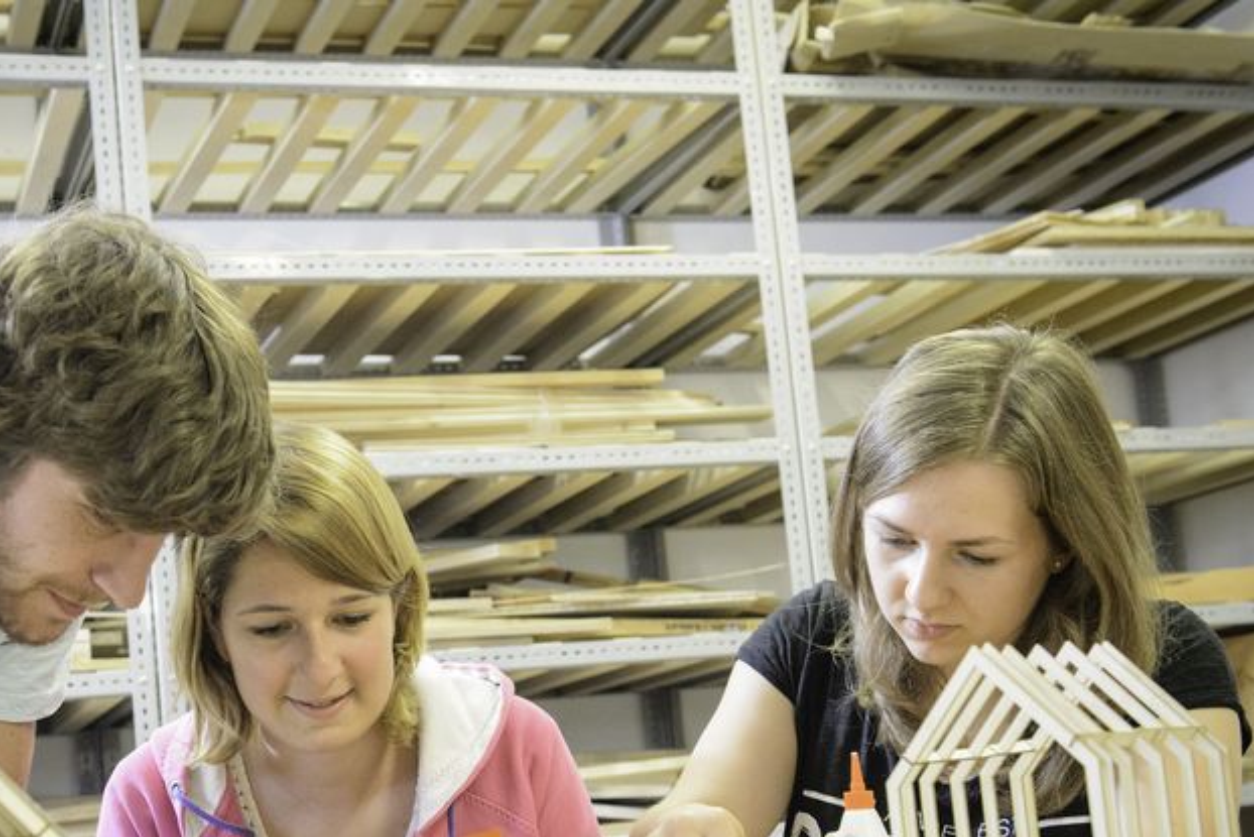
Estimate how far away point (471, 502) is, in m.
3.527
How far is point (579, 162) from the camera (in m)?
3.604
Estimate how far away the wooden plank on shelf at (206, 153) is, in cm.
329.9
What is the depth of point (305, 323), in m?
3.348
